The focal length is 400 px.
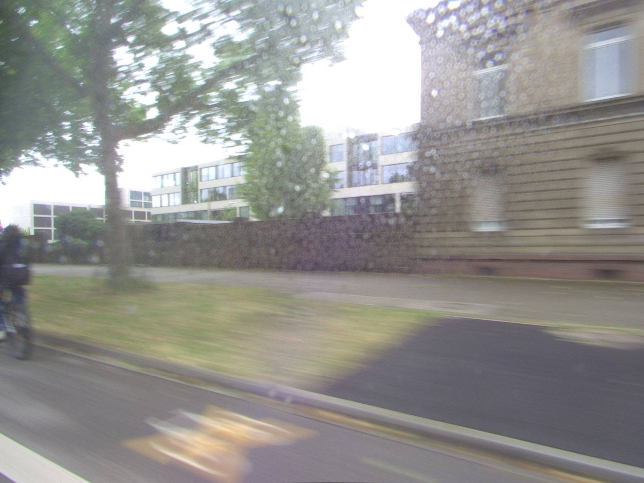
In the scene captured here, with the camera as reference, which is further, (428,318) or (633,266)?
(633,266)

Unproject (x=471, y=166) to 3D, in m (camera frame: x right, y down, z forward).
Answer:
(5.38, -2.59, 14.17)

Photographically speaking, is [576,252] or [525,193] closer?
[576,252]

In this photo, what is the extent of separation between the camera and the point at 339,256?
17.3m

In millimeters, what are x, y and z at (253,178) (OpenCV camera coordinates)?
(-5656, -4994, 32975)

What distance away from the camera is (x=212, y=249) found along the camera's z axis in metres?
21.9

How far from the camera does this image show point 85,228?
102 feet

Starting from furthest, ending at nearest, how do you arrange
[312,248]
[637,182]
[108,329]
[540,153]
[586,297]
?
[312,248] → [540,153] → [637,182] → [586,297] → [108,329]

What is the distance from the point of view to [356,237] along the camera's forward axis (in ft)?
55.2

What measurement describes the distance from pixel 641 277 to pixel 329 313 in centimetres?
988

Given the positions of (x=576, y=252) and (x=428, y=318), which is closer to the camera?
(x=428, y=318)

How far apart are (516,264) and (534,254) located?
64cm

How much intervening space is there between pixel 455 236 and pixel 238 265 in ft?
36.7

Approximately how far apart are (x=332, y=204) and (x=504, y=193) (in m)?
24.8

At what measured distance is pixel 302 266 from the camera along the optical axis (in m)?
18.3

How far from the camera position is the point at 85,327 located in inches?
277

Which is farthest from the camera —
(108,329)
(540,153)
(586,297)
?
(540,153)

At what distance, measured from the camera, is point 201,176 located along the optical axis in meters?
74.5

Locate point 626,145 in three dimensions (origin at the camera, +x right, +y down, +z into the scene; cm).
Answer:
(909, -275, 1164)

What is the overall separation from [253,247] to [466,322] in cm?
1459

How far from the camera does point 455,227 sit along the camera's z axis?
14480 mm

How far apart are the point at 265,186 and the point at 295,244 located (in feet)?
55.7

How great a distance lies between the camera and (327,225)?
59.0 ft
